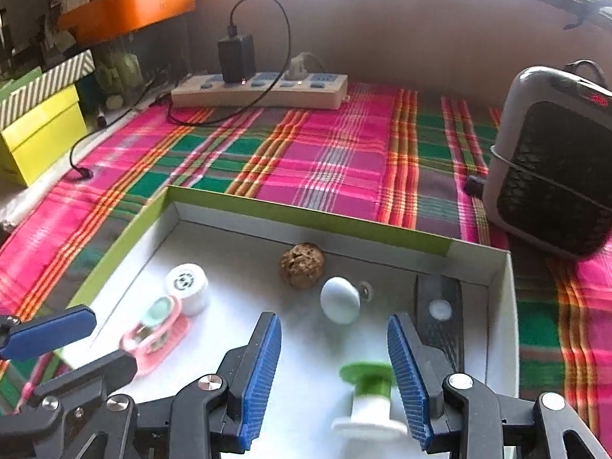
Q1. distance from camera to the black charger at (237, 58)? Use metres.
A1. about 0.371 metres

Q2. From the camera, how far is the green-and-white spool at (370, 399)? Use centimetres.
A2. about 12.5 centimetres

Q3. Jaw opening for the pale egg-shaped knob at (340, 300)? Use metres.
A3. about 0.023 metres

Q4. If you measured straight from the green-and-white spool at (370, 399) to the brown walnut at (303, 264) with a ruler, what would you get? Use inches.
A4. about 3.3 inches

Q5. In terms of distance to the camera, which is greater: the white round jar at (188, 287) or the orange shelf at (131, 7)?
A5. the orange shelf

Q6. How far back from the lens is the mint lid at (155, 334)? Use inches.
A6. about 5.9 inches

